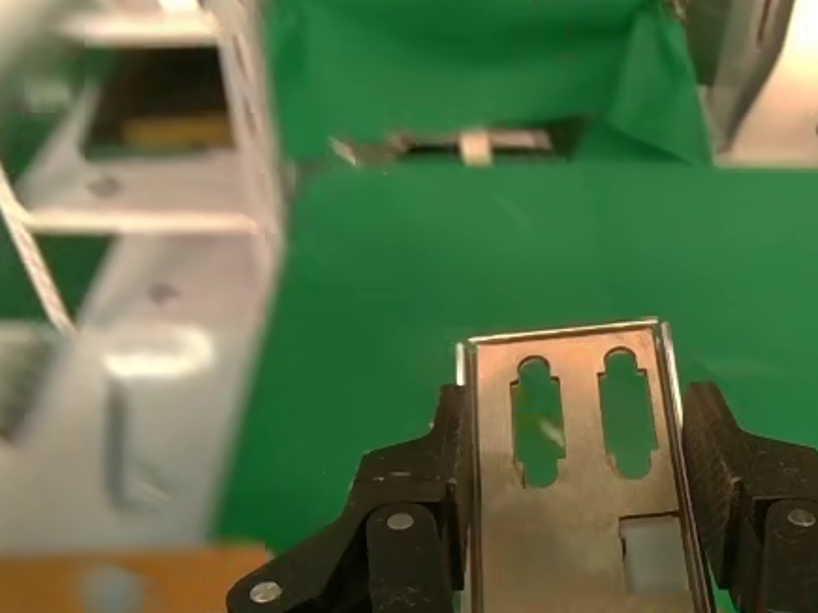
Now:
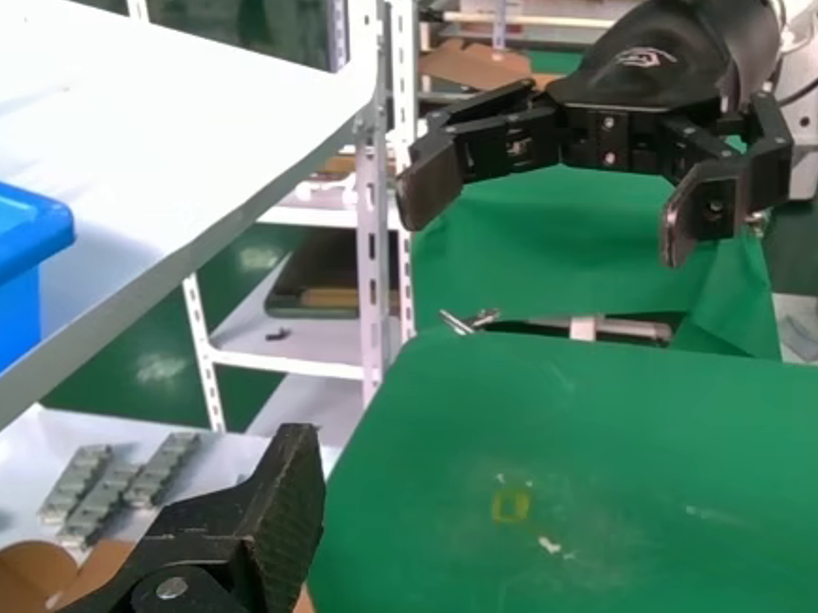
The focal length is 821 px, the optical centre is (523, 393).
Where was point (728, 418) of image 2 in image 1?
[740, 238]
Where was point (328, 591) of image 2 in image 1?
hidden
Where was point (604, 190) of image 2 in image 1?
out of view
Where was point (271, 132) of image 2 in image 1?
out of view
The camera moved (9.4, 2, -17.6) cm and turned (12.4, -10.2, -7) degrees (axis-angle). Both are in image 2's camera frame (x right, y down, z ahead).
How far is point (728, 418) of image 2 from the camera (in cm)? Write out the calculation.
Same point in image 1: (740, 238)
Lens distortion: small
Corrected for the turn = (740, 238) rotated by (-12.4, 10.2, 7) degrees = (909, 451)
Disparity in x = 909 − 728 = 181 px
Pixels from centre = 909 − 523 = 386 px
Depth = (focal length × move right − pixels from centre × move ahead) ÷ disparity = (821 × 9.4 − 386 × (-17.6)) ÷ 181 = (7717.4 − (-6793.6)) ÷ 181 = 14511 ÷ 181 = 80.2 cm
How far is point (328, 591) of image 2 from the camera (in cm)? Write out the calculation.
Same point in image 1: hidden, so can't triangulate
Depth ≈ 60.1 cm
